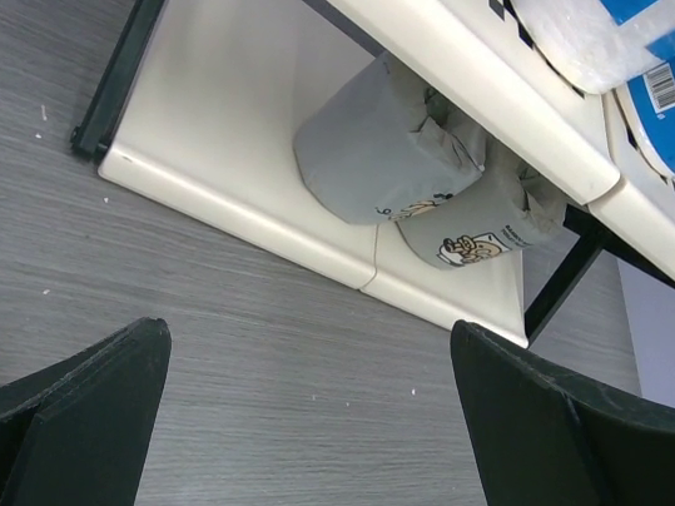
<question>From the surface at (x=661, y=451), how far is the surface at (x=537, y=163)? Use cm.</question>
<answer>That's roughly 21.6 centimetres.</answer>
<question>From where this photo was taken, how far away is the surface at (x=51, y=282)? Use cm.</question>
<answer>That's 28.5 centimetres.</answer>
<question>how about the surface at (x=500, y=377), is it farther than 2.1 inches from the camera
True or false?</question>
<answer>True</answer>
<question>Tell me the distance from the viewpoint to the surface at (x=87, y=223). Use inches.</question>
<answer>Somewhere near 12.1 inches.</answer>
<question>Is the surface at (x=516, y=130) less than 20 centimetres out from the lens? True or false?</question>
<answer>False</answer>
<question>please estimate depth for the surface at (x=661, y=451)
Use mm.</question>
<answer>61 millimetres from the camera.</answer>
